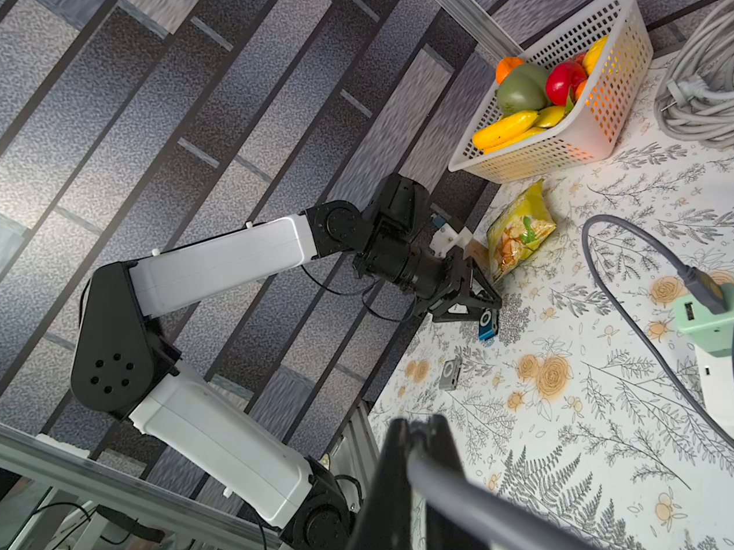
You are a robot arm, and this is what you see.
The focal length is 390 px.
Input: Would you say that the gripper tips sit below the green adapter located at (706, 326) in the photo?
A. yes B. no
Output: A
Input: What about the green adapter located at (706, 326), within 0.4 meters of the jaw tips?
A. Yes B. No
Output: A
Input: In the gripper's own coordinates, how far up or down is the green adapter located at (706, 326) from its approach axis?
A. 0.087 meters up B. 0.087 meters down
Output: B
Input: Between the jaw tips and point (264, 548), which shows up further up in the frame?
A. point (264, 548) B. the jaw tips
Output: B
